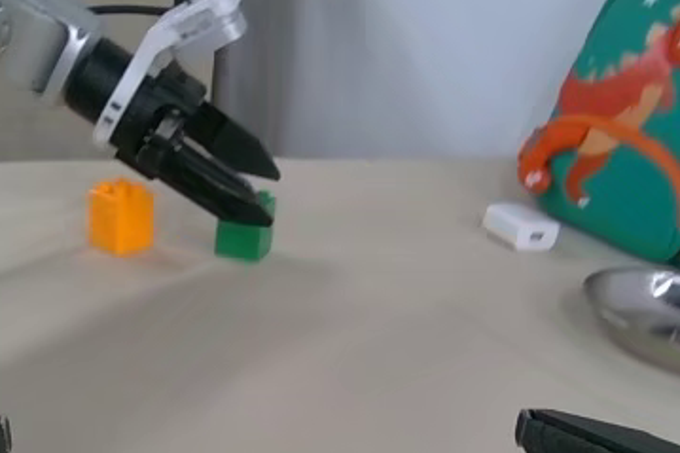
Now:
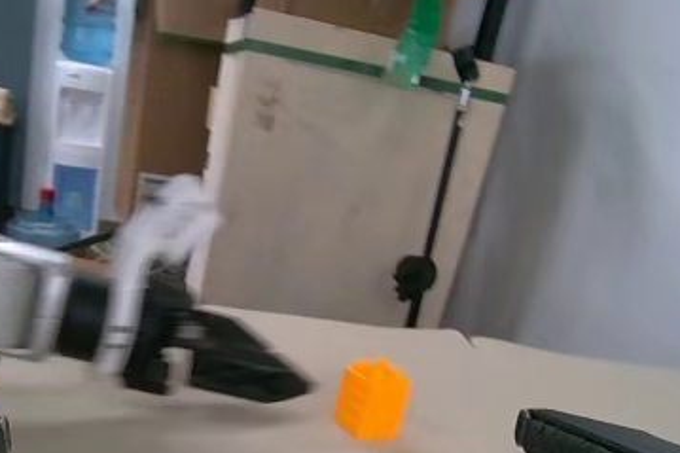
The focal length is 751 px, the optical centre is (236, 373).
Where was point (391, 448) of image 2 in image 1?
[144, 251]
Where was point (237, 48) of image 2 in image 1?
out of view
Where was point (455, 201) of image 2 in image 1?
hidden
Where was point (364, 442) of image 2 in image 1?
[119, 250]
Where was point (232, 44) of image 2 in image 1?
out of view
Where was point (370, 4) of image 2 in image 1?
out of view
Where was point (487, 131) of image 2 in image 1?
out of view
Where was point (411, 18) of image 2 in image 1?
out of view
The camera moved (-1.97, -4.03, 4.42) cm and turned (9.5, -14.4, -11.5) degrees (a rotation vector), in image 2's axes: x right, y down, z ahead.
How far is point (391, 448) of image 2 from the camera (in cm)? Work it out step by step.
Same point in image 1: (144, 251)
Lens distortion: small
Without the rotation = (144, 251) rotated by (-9.5, 14.4, 11.5) degrees = (346, 379)
Parallax in y = 379 − 448 = -69 px
Pixels from centre = 379 − 373 = 6 px
Depth = (focal length × move down − pixels from centre × move ahead) ÷ parallax = (751 × (-4.03) − 6 × 4.42) ÷ (-69) = (-3026.53 − 26.52) ÷ (-69) = -3053.05 ÷ (-69) = 44.2 cm
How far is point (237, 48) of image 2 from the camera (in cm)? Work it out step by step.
Same point in image 1: out of view, so can't triangulate
Estimated depth ≈ 110.2 cm
